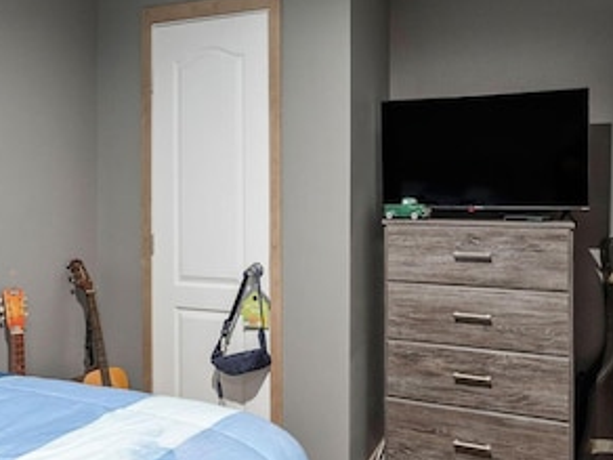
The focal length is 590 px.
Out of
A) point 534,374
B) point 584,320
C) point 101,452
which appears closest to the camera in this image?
point 101,452

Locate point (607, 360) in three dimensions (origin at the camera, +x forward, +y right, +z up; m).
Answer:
(2.63, 1.35, -0.58)

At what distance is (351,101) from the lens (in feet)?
8.32

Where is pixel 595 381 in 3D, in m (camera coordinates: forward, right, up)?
(2.62, 1.29, -0.67)

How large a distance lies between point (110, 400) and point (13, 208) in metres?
1.55

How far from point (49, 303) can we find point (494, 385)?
206 cm

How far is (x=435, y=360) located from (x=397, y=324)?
0.73 ft

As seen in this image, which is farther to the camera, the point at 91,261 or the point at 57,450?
the point at 91,261

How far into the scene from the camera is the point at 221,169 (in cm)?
280

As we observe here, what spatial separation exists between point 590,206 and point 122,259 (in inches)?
93.2

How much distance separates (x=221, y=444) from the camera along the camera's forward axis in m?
1.18

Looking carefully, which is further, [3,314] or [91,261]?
[91,261]

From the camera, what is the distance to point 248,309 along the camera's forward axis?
2.72m

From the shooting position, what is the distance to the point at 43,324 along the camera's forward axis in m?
2.80

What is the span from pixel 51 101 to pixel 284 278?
1.39 m

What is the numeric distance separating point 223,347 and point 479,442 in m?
1.20

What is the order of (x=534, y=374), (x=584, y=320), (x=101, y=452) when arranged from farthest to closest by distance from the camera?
(x=584, y=320) > (x=534, y=374) > (x=101, y=452)

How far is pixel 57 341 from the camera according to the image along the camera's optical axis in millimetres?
2890

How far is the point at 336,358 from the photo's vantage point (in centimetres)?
259

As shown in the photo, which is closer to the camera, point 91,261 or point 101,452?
point 101,452

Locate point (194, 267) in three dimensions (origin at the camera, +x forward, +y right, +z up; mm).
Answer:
(2892, -545, -178)

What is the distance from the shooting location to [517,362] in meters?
2.46

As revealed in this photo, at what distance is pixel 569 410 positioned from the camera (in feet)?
7.85
